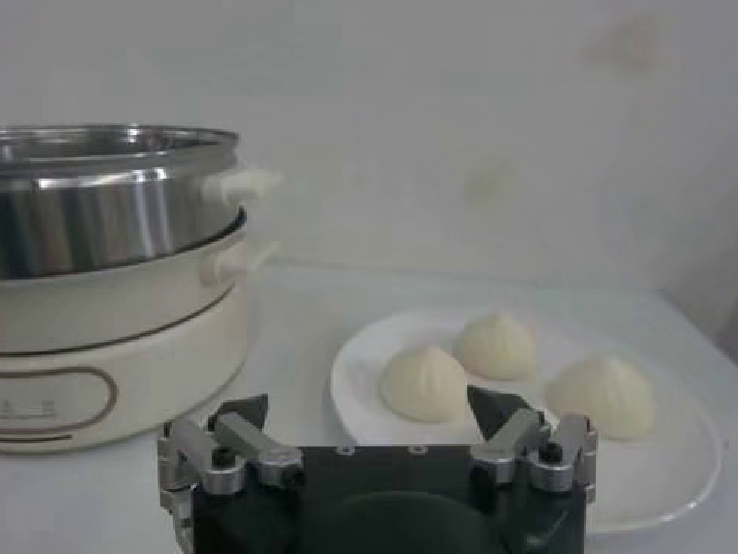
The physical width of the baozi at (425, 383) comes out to 8cm.
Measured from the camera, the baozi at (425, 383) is 43cm away.
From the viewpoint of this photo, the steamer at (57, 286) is 32cm away.
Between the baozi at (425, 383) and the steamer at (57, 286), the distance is 29cm.
